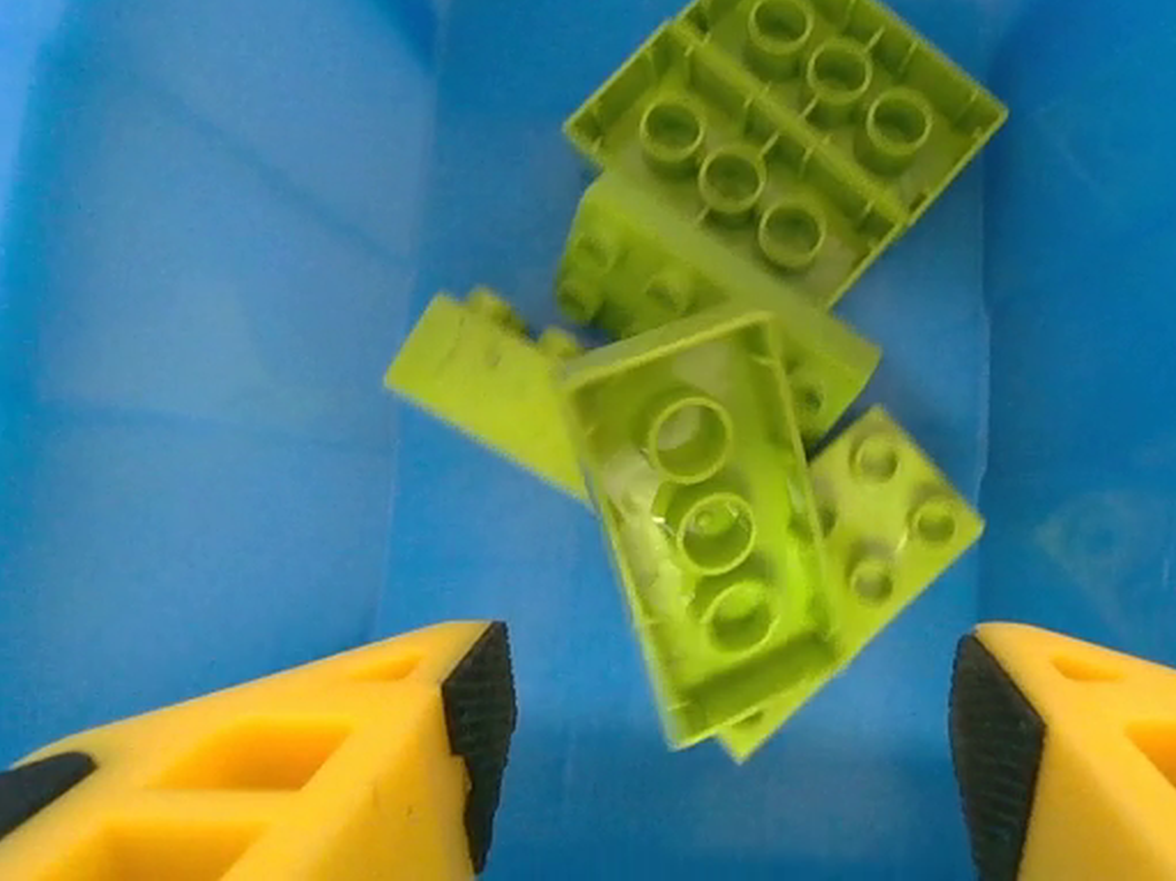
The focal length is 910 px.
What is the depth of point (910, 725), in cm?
18.6
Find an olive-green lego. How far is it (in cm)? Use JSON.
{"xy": [468, 364], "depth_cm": 16.3}
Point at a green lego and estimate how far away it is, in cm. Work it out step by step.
Position in the image: (677, 410)
Opposite edges: (656, 330), (774, 698)
Span in pixels = √((774 − 656)² + (698 − 330)²) = 386 px
True span ≈ 6.7 cm
Depth = focal length × true span ÷ span in pixels = 910 × 6.7 ÷ 386 = 15.8 cm
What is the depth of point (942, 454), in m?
0.19
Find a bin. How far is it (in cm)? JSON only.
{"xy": [309, 12], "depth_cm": 14.5}
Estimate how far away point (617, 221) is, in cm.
17.2
